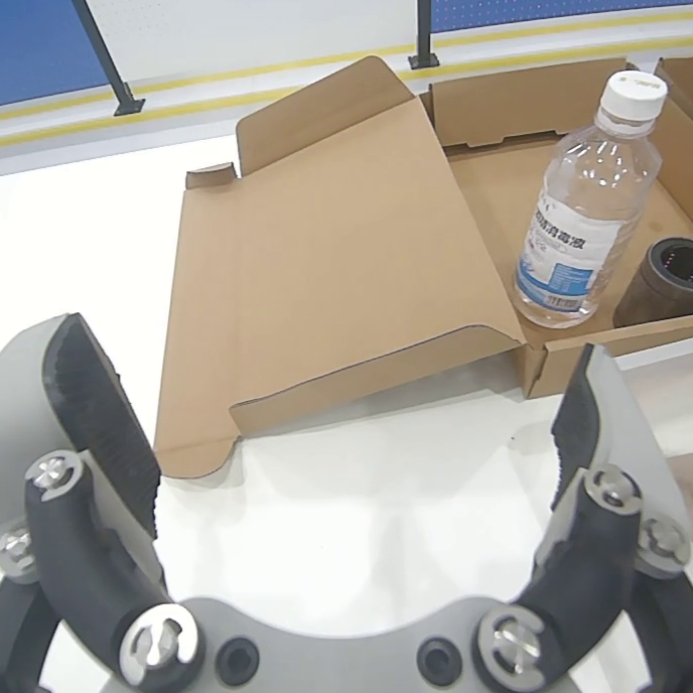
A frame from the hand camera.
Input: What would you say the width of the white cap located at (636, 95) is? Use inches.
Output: roughly 1.2 inches
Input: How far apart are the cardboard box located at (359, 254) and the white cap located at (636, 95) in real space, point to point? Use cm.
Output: About 21.1 centimeters.
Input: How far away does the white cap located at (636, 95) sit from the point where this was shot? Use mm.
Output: 242 millimeters from the camera.
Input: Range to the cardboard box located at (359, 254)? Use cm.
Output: About 39.1 centimeters from the camera.
